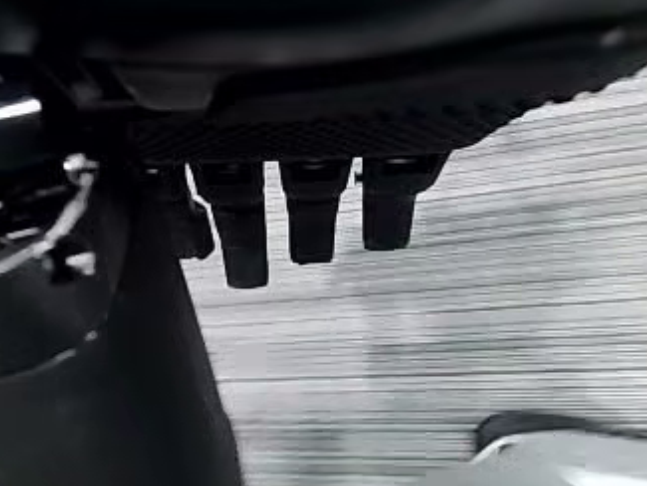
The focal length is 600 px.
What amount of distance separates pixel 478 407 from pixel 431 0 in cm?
57.9

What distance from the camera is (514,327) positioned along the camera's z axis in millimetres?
601

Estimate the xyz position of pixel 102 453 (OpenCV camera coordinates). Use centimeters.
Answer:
(-2.4, 2.3, 6.1)

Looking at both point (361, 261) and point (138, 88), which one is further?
point (361, 261)

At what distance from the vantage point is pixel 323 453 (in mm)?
601

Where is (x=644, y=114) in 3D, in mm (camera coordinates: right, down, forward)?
(292, -116, 626)

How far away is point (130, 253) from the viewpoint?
0.062 m

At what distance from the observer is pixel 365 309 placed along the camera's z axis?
630 mm

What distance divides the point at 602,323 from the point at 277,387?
12.23 inches

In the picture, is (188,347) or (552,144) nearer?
(188,347)

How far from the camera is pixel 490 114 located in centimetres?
7.5

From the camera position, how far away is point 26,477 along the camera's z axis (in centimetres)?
6.0

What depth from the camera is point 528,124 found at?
0.645m

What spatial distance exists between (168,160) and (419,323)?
1.839 feet

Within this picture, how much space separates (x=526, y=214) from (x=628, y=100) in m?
0.136

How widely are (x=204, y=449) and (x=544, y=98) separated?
5.6cm

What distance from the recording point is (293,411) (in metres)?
0.617

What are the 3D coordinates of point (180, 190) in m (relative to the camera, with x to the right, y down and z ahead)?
(-0.020, -0.008, 0.085)

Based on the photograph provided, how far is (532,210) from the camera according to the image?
2.057 feet

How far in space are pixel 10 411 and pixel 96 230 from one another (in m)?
0.021

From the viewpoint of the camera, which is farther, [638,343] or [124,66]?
[638,343]
